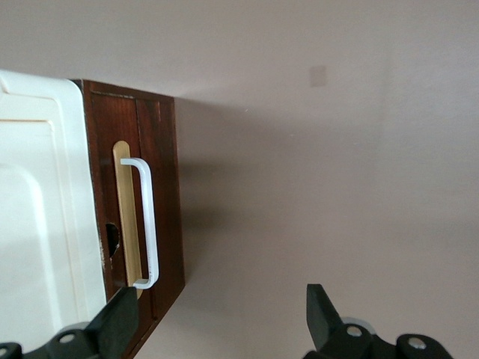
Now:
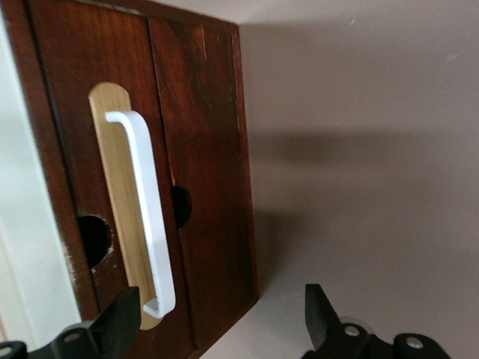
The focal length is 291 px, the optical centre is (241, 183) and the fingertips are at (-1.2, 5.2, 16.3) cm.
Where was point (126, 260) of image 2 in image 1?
[126, 252]
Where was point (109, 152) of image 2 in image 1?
[121, 183]
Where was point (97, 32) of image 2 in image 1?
[116, 111]
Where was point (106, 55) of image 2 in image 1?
[119, 124]
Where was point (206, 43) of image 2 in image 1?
[160, 111]
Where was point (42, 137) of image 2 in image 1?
[94, 175]
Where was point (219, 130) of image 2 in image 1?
[166, 166]
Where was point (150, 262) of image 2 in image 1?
[147, 249]
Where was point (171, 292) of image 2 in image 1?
[156, 267]
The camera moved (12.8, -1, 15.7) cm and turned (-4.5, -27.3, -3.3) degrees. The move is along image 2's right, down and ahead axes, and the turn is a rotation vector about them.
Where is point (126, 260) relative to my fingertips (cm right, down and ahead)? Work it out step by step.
Match in image 1: (126, 252)
Lens distortion: small
With the camera's turn undone = (126, 252) rotated by (4.5, 27.3, 3.3) degrees = (268, 222)
Shift in x = 268 - 126 = 142 px
Pixels from centre = 268 - 241 = 27 px
Depth = (focal length × move right - pixels from centre × move ahead) / shift = (291 × 12.8 - 27 × 15.7) / 142 = (3724.8 - 423.9) / 142 = 3300.9 / 142 = 23.2 cm
Right of the camera = (x - centre x) × depth / focal length = (126 - 241) × 23.2 / 291 = -9.2 cm
Down from the camera = (y - centre y) × depth / focal length = (260 - 183) × 23.2 / 291 = 6.1 cm
From the fingertips = (right, down, depth) - fingertips = (-9.2, 6.1, 23.2) - (-1.2, 5.2, 16.3) = (-8.0, 0.9, 6.9) cm
If I closed now, would that point be between the fingertips? no
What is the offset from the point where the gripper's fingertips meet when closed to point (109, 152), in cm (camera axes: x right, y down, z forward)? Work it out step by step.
Match in image 1: (121, 183)
Lens distortion: small
With the camera's turn undone = (121, 183) rotated by (4.5, 27.3, 3.3) degrees = (267, 158)
Shift in x = 267 - 109 = 158 px
Pixels from centre = 267 - 241 = 26 px
Depth = (focal length × move right - pixels from centre × move ahead) / shift = (291 × 12.8 - 26 × 15.7) / 158 = (3724.8 - 408.2) / 158 = 3316.6 / 158 = 21.0 cm
Right of the camera = (x - centre x) × depth / focal length = (109 - 241) × 21.0 / 291 = -9.5 cm
Down from the camera = (y - centre y) × depth / focal length = (152 - 183) × 21.0 / 291 = -2.2 cm
From the fingertips = (right, down, depth) - fingertips = (-9.5, -2.2, 21.0) - (-1.2, 5.2, 16.3) = (-8.3, -7.4, 4.7) cm
If I closed now, would that point be between the fingertips? no
